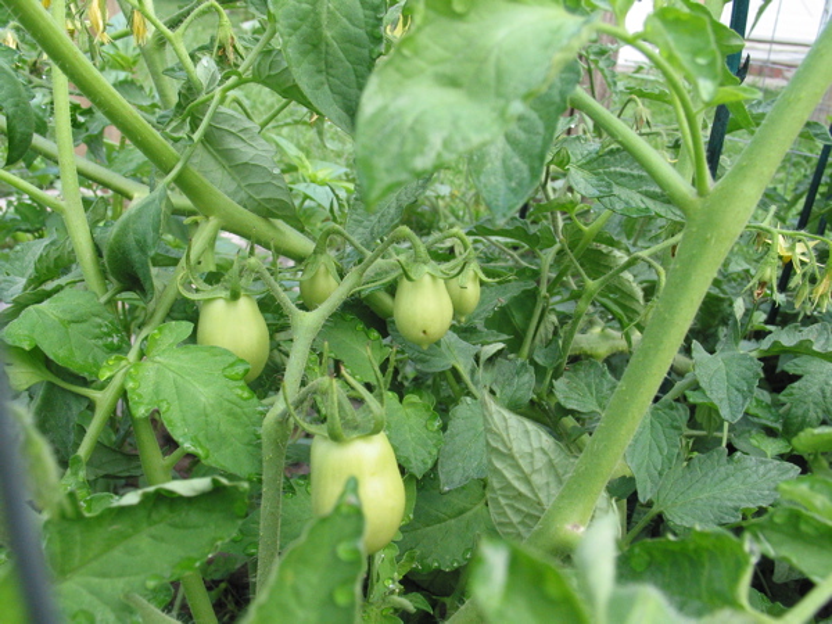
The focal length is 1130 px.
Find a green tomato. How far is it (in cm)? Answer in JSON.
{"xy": [369, 483], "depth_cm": 45.9}
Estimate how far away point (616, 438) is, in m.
0.452
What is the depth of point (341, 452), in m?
0.460
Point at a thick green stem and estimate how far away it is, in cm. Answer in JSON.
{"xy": [291, 387], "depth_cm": 50.4}
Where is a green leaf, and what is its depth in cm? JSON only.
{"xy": [139, 544], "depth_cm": 42.5}
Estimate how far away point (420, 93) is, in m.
0.361
